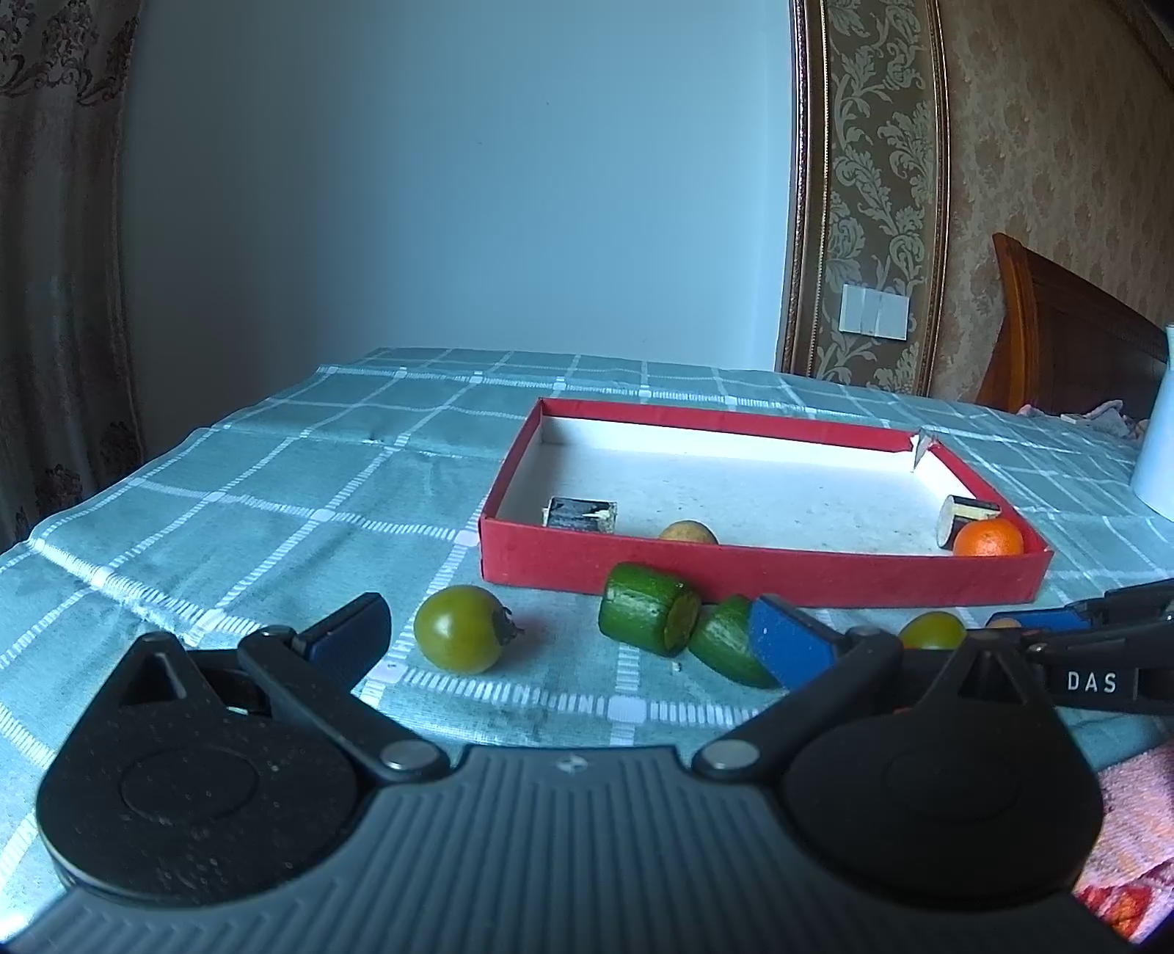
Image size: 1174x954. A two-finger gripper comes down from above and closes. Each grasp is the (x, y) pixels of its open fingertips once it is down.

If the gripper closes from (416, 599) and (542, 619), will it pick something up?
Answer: No

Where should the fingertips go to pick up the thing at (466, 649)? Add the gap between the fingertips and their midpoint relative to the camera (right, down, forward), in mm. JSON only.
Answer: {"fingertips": [[395, 693], [528, 606]], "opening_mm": 69, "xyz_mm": [-39, 68, 193]}

